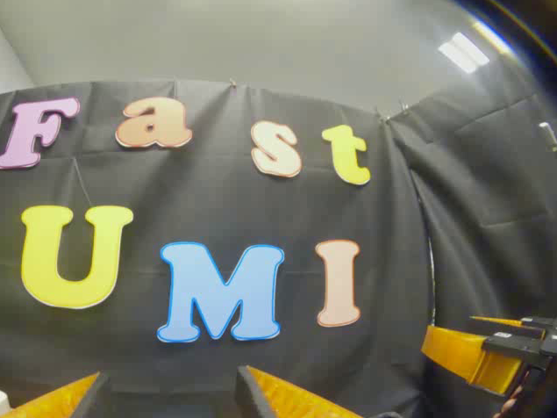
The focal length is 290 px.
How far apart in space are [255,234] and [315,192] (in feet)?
0.919

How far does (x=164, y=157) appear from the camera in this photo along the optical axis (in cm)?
80.3

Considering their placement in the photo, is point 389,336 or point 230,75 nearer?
point 389,336

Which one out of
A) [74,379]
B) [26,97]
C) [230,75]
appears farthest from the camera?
[230,75]

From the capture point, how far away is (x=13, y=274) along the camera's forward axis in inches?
19.72

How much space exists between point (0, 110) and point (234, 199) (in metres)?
0.995

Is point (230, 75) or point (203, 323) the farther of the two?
point (230, 75)

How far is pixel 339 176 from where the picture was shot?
1.029m

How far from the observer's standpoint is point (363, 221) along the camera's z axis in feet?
3.341

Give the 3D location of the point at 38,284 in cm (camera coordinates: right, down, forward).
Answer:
(-63.8, 22.5, 52.5)

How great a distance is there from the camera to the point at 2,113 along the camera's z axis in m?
0.620

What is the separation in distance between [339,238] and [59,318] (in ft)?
3.032

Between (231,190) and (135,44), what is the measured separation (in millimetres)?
1991

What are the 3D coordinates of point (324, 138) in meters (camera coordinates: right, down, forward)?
(0.195, -0.308, 1.067)

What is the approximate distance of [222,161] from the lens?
87.2 cm

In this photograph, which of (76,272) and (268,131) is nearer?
(76,272)

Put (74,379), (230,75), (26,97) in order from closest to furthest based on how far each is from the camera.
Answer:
(74,379)
(26,97)
(230,75)

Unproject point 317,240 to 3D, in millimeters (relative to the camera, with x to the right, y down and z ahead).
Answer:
(132, 109, 915)

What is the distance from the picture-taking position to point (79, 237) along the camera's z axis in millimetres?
631

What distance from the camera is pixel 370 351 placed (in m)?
0.869

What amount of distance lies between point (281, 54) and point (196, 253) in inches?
84.68

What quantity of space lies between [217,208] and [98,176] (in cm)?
37.9

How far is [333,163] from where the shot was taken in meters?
1.038
